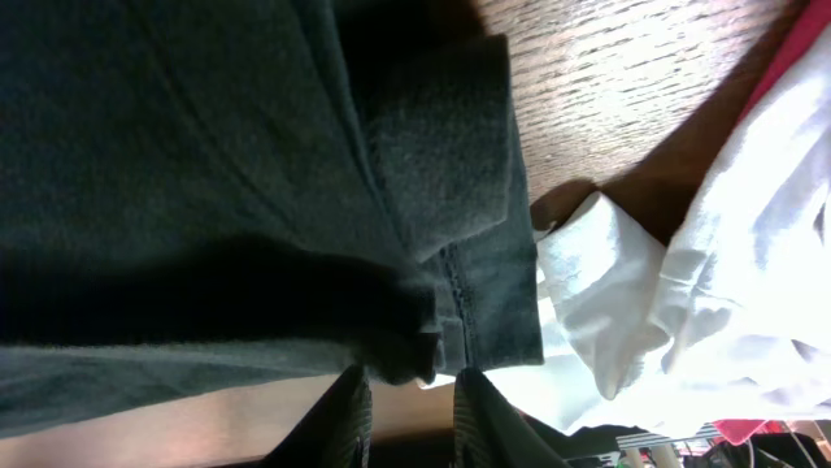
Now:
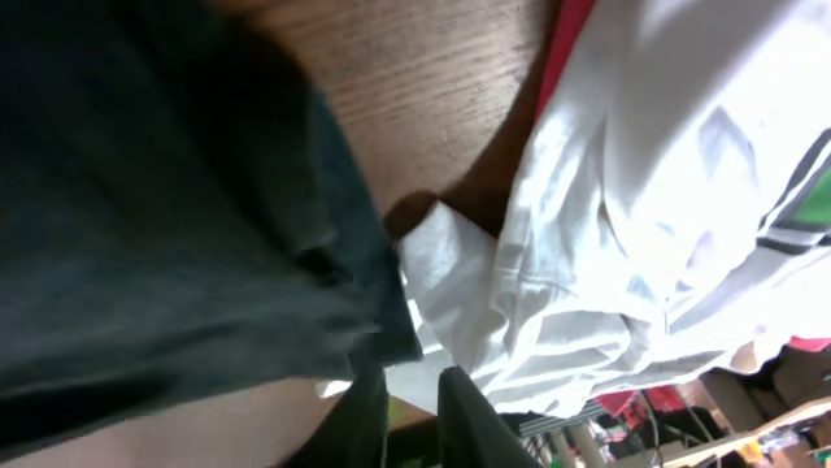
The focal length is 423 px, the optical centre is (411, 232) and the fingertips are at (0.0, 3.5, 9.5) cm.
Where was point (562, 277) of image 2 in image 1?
[747, 294]
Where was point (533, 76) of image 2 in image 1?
[767, 39]
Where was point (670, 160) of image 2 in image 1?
out of view
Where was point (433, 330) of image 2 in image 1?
[570, 338]
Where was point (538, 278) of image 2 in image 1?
[718, 294]
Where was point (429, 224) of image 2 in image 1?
[584, 218]
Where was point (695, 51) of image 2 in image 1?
out of view
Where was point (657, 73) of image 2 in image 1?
out of view
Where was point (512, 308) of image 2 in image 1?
[678, 325]
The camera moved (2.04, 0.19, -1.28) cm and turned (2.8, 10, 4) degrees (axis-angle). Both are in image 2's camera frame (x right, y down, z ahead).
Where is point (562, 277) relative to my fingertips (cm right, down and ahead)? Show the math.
Same point in image 1: (747, 294)
Lens distortion: small
Without the rotation = (747, 294) rotated by (-2.8, -10, -4) degrees = (646, 288)
Shift in x = 646 − 562 = 84 px
Pixels from centre = 646 − 411 = 235 px
Depth = (focal length × move right − pixels from centre × move ahead) / shift = (423 × 2.04 − 235 × (-1.28)) / 84 = (862.92 − (-300.8)) / 84 = 1163.72 / 84 = 13.9 cm
Right of the camera = (x − centre x) × depth / focal length = (562 − 411) × 13.9 / 423 = 5.0 cm
Down from the camera = (y − centre y) × depth / focal length = (277 − 232) × 13.9 / 423 = 1.5 cm
Offset = (right, down, depth) − fingertips = (5.0, 1.5, 13.9) − (0.0, 3.5, 9.5) = (5.0, -2.0, 4.4) cm
Would closing now pinch that exact spot? no
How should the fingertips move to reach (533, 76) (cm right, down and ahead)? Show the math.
Same point in image 1: (767, 39)
Lens distortion: small
Without the rotation = (767, 39) rotated by (-2.8, -10, -4) degrees = (640, 65)
Shift in x = 640 − 533 = 107 px
Pixels from centre = 640 − 411 = 229 px
Depth = (focal length × move right − pixels from centre × move ahead) / shift = (423 × 2.04 − 229 × (-1.28)) / 107 = (862.92 − (-293.12)) / 107 = 1156.04 / 107 = 10.8 cm
Right of the camera = (x − centre x) × depth / focal length = (533 − 411) × 10.8 / 423 = 3.1 cm
Down from the camera = (y − centre y) × depth / focal length = (76 − 232) × 10.8 / 423 = -4.0 cm
Offset = (right, down, depth) − fingertips = (3.1, -4.0, 10.8) − (0.0, 3.5, 9.5) = (3.1, -7.5, 1.3) cm
Would closing now pinch that exact spot? no
